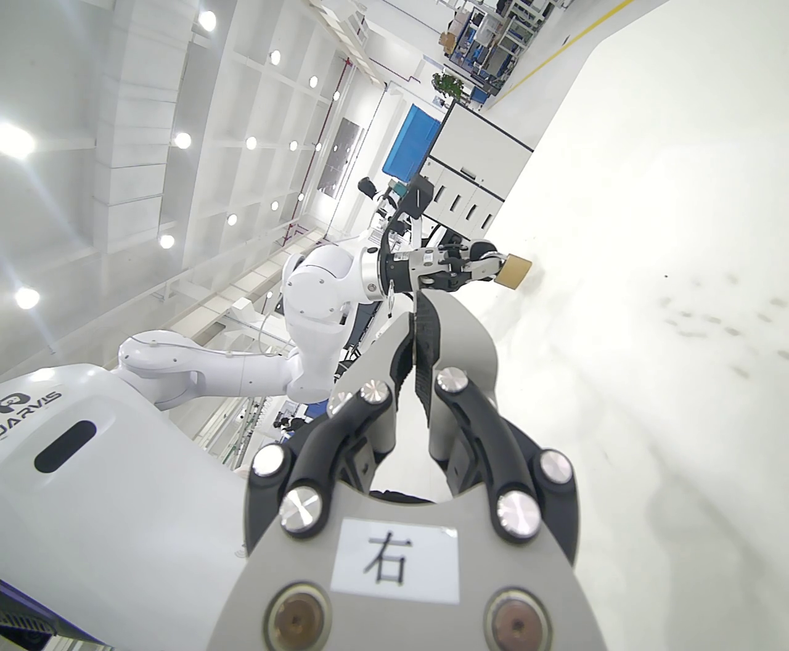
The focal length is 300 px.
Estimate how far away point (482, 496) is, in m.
0.062
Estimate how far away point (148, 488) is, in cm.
33.0
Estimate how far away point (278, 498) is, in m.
0.065
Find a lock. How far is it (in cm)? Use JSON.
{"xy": [515, 270], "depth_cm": 38.2}
